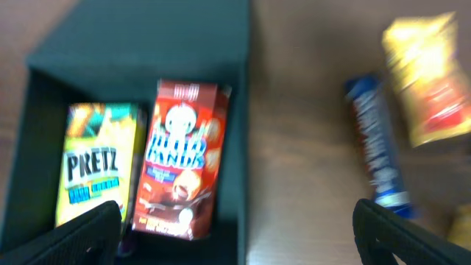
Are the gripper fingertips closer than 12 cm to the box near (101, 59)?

Nope

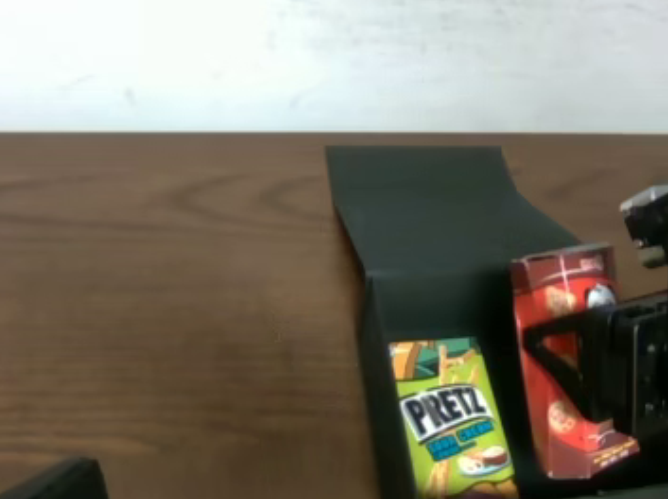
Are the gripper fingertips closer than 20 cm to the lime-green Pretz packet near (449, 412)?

Nope

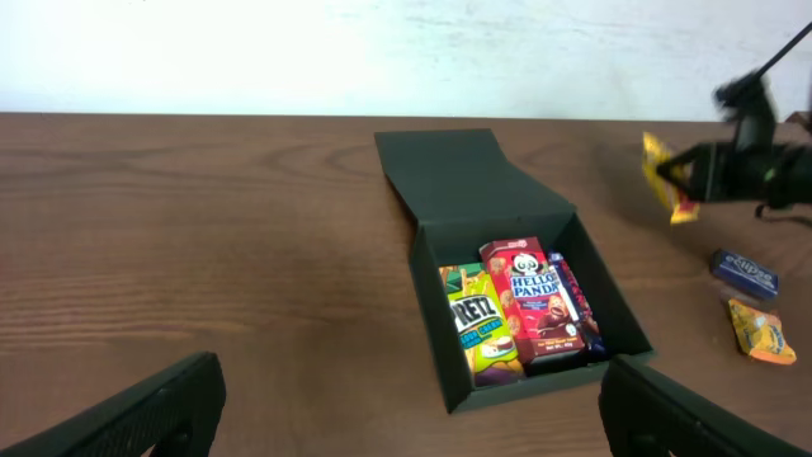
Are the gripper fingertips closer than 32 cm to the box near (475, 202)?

Nope

